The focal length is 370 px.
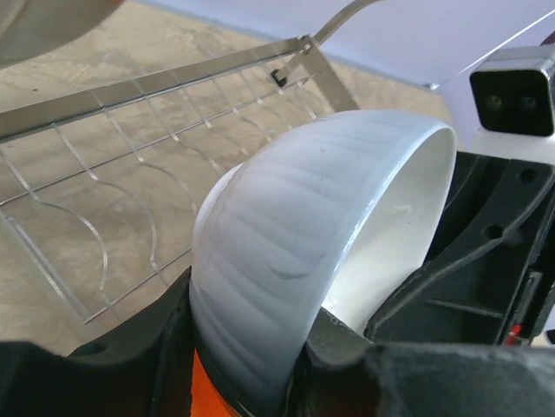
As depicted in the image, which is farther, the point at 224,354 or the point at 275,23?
the point at 275,23

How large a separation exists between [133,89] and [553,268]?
0.286 m

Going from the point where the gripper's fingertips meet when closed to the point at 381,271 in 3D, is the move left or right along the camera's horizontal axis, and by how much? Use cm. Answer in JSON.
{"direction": "right", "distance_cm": 6.0}

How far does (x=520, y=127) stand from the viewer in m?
0.204

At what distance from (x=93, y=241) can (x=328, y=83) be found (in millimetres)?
315

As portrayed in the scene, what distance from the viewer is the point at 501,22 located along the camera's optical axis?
0.699 m

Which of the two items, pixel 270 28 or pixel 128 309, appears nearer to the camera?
pixel 128 309

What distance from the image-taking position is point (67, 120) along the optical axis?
0.249m

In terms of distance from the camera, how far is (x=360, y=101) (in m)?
0.601

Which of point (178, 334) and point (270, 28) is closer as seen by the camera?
point (178, 334)

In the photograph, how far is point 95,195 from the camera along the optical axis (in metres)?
0.286

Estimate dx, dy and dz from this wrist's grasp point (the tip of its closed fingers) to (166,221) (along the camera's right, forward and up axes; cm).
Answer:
(-8.2, 16.7, 1.5)

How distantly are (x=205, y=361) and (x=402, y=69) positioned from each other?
765mm

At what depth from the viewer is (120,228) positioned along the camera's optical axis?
288mm

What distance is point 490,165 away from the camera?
0.638 feet

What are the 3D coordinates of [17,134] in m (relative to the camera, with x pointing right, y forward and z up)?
(-0.162, 0.225, 0.046)

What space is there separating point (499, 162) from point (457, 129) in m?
0.724

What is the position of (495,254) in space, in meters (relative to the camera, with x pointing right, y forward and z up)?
(0.101, 0.175, -0.021)

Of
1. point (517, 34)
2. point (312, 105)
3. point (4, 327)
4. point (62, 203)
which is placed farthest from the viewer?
point (517, 34)

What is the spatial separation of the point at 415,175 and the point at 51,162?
0.846ft

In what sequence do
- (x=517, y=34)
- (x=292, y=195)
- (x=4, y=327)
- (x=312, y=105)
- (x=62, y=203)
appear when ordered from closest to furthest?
(x=292, y=195) < (x=4, y=327) < (x=62, y=203) < (x=312, y=105) < (x=517, y=34)

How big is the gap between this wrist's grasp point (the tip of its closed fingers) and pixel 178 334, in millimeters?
65

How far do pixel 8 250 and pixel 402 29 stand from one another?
65.1 cm

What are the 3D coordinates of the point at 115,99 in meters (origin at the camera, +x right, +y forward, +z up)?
(-0.119, 0.269, 0.080)

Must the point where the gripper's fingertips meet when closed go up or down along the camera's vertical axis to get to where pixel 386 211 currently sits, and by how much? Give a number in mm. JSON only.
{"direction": "up", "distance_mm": 25}

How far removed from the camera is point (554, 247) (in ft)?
0.611

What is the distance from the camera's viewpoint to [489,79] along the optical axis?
19.8cm
